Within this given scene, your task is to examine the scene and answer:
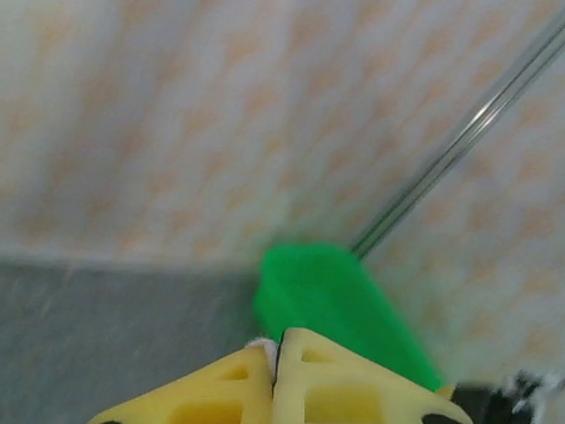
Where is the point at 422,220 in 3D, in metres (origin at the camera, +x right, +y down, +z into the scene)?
(0.272, 0.015, 0.967)

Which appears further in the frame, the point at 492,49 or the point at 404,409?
the point at 492,49

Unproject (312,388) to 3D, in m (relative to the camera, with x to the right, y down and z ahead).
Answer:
(0.004, 0.024, 0.068)

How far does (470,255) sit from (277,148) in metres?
0.398

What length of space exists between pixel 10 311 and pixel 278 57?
0.483 m

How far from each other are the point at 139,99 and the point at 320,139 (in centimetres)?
30.4

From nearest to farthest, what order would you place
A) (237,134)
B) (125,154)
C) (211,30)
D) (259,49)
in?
(211,30) < (259,49) < (125,154) < (237,134)

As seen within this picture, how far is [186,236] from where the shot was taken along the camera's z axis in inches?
33.48

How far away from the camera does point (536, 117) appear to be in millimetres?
819

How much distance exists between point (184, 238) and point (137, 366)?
239 mm

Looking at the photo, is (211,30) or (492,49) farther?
(492,49)

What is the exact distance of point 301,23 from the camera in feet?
2.032

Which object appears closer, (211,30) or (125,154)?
(211,30)

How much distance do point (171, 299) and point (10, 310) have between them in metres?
0.240

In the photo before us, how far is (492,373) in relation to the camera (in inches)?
32.77

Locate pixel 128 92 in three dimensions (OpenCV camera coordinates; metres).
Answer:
(-0.193, -0.150, 0.602)

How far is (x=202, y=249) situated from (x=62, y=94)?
40.1cm

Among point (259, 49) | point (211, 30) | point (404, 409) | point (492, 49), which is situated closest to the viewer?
point (404, 409)

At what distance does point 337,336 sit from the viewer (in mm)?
961

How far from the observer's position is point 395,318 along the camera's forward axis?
93.8cm

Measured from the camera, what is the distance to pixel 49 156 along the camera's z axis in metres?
0.628

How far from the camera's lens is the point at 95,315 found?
2.305 ft

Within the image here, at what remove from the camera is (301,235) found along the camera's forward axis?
0.976m
